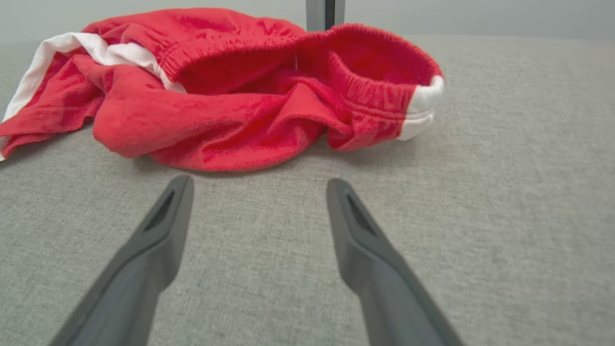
If I'm looking through this camera, how far away is the point at x=489, y=282? [m] Format: JSON

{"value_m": 0.145}

What's the camera depth reading for the point at x=327, y=303? [m] Format: JSON

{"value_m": 0.139}

Figure out the depth difference between the point at x=60, y=123 and the closer point at x=534, y=243
[m] Format: JSON

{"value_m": 0.062}

Find out if the point at x=111, y=192 is farther than 0.46 m from the camera
Format: JSON

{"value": false}

